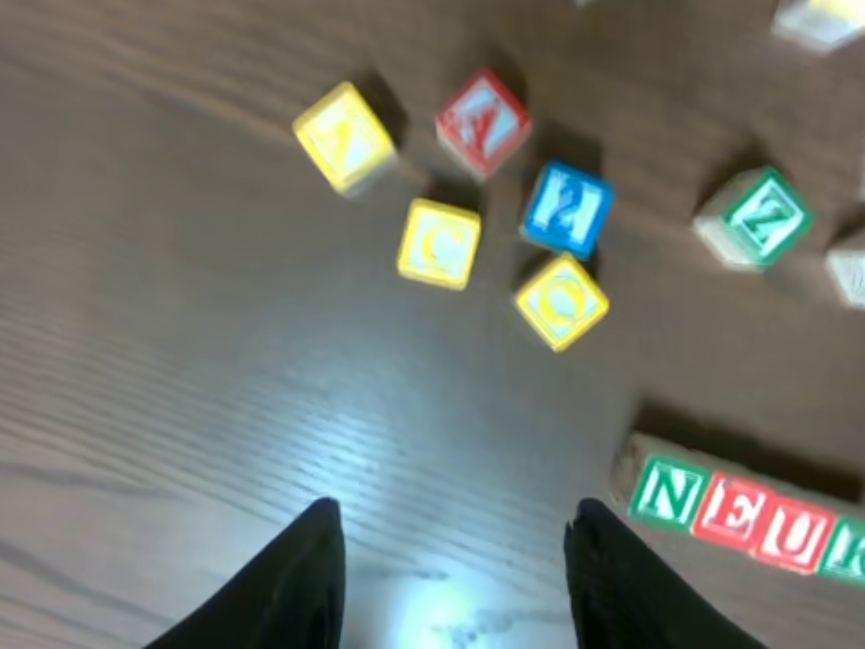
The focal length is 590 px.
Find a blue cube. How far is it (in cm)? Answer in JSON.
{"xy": [566, 206], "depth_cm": 24.1}
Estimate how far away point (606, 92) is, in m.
0.26
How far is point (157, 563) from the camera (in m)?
0.30
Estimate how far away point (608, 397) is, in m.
0.28
